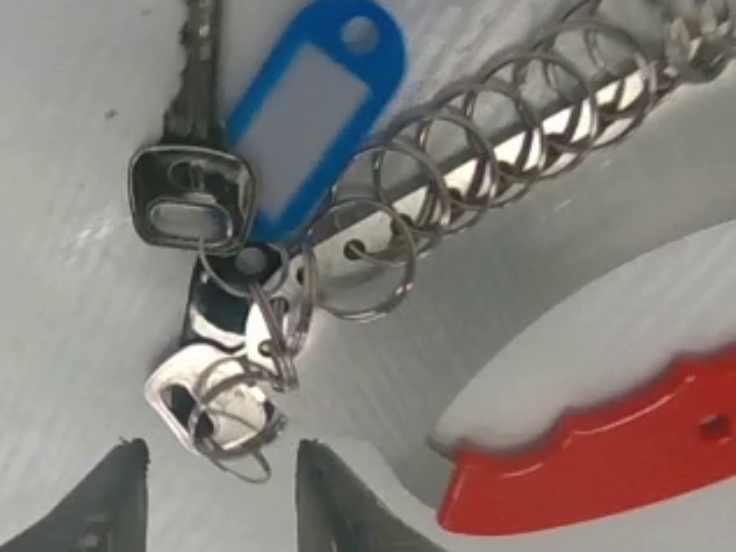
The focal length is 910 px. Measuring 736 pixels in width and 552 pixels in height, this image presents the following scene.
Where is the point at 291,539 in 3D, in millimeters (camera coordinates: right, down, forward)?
(-18, 61, 207)

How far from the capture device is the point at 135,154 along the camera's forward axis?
0.169 metres

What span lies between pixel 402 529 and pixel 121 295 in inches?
3.86

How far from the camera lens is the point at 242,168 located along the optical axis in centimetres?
16.8

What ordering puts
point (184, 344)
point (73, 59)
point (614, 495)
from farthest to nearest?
point (614, 495) → point (184, 344) → point (73, 59)

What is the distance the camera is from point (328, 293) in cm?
18.4

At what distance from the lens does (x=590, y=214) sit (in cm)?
18.3

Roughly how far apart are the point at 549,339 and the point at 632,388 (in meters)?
0.022

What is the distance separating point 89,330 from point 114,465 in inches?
2.66

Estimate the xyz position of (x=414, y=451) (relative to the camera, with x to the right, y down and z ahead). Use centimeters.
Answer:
(1.0, 3.9, 20.0)

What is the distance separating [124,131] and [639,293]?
0.106 m

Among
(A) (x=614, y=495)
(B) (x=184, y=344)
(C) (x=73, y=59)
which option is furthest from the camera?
(A) (x=614, y=495)

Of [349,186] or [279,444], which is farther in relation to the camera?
[279,444]

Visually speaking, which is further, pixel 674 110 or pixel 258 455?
pixel 258 455

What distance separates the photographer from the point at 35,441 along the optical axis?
0.193 metres

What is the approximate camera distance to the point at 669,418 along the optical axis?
7.78 inches

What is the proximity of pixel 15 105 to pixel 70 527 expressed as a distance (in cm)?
9.7

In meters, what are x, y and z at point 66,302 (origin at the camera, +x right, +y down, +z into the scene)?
(-0.062, 0.005, 0.181)

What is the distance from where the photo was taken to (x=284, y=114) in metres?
0.170

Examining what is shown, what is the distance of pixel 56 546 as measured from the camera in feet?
0.300

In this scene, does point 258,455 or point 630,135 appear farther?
point 258,455

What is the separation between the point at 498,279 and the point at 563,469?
1.83 inches

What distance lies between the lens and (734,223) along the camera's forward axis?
7.32 inches
